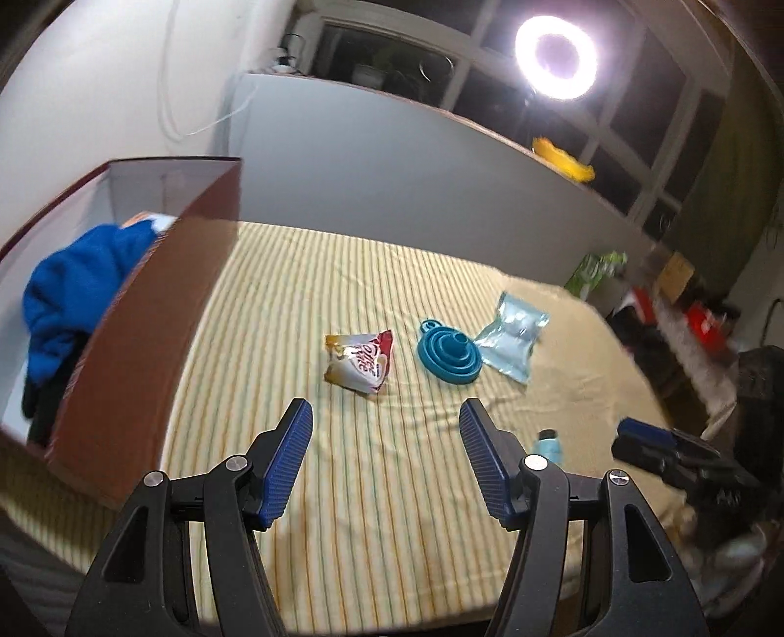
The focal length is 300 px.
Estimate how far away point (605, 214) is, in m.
0.74
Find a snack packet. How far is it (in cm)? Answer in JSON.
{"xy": [360, 360], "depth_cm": 22.2}
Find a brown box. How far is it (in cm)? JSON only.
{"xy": [142, 313], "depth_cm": 11.9}
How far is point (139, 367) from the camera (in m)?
0.12
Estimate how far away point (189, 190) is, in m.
0.26
